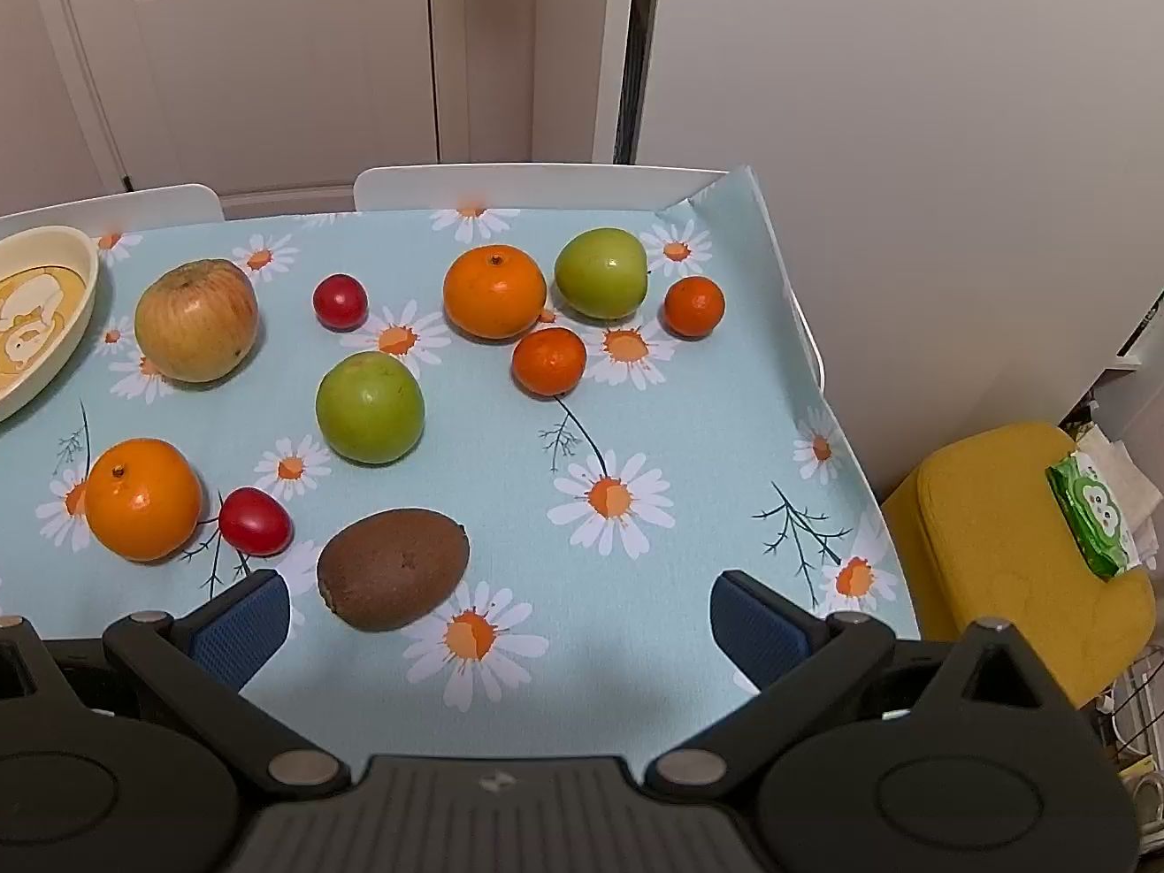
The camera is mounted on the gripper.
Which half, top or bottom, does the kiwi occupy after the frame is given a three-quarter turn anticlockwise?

top

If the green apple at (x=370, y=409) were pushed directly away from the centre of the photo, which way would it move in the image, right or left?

left

